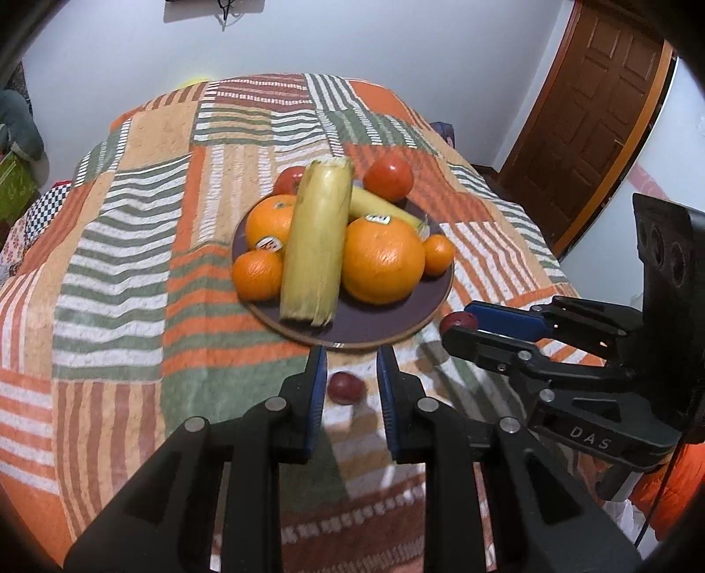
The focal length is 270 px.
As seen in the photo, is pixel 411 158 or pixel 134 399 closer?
pixel 134 399

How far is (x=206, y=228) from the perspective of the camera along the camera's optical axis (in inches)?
8.82

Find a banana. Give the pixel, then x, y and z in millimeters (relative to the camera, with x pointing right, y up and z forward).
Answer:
(379, 205), at (23, 71, 237)

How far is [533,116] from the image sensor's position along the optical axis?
1.40m

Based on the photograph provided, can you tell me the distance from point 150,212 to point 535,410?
0.36 m

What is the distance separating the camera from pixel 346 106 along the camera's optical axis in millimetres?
433

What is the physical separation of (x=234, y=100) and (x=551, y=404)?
0.52m

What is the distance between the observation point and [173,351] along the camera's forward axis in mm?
155

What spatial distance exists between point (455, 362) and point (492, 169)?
91.02 inches

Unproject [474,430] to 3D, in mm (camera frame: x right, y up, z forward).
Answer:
(36, -44, 67)

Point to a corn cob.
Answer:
[315,243]

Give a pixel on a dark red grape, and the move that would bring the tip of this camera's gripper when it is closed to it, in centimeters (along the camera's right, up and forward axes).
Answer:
[458,323], offset (6.1, 1.3, 1.6)

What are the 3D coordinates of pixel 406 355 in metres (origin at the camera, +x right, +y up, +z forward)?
(0.038, -0.051, 0.188)

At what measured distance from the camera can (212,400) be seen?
0.14m

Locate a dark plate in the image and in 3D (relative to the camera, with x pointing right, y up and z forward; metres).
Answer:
[353, 329], at (0.000, -0.031, 0.191)

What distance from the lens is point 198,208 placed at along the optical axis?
0.822ft

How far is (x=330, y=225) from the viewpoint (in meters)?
0.17

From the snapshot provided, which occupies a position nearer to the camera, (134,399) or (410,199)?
(134,399)

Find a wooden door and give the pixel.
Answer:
(591,115)

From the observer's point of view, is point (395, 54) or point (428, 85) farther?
point (428, 85)

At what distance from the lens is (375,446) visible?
14.4 cm

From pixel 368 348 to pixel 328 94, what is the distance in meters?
0.50
